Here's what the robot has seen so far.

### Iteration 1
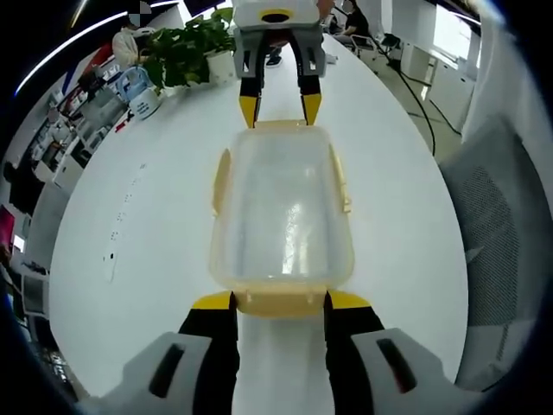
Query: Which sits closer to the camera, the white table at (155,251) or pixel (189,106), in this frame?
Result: the white table at (155,251)
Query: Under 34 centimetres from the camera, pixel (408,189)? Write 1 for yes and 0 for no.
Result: 1
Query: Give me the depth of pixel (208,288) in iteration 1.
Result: 18.9 centimetres
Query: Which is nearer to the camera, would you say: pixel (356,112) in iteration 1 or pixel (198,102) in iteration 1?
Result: pixel (356,112) in iteration 1

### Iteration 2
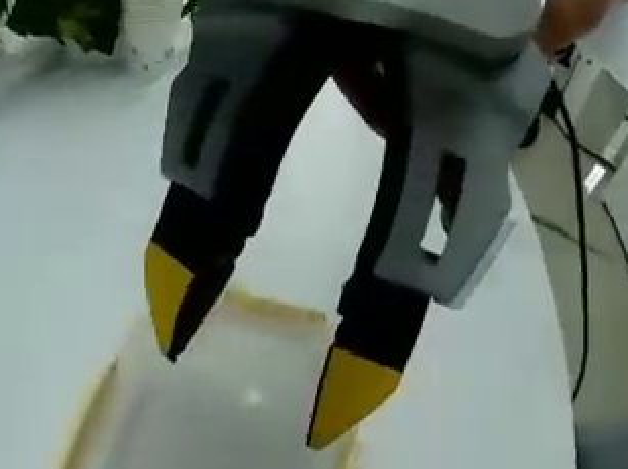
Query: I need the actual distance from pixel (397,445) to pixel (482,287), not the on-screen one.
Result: 17.4 centimetres
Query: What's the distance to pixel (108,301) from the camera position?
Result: 25.8 centimetres
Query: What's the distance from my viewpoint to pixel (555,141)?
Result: 297.6 centimetres

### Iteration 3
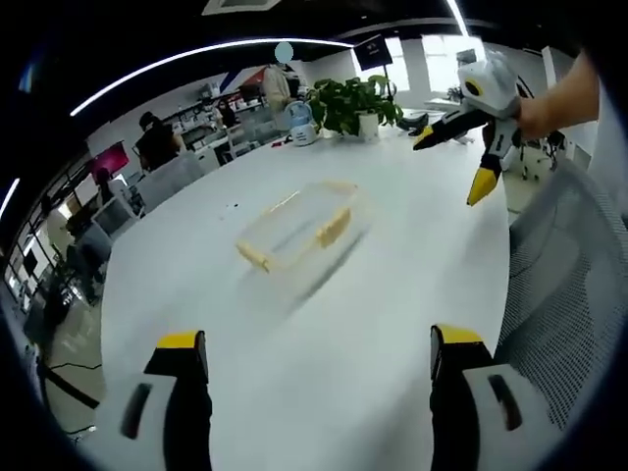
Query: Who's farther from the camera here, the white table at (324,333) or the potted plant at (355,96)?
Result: the potted plant
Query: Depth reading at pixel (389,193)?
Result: 40.7 centimetres
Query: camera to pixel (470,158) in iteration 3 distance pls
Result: 49.0 centimetres
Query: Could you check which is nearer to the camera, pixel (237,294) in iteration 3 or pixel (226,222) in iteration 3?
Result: pixel (237,294) in iteration 3
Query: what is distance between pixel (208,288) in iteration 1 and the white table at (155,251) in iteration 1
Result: 10.7 centimetres
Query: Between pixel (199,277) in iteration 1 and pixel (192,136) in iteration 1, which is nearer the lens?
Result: pixel (199,277) in iteration 1
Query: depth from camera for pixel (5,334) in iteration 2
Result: 22.0 centimetres
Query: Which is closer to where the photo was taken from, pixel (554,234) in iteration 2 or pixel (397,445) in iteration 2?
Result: pixel (397,445) in iteration 2
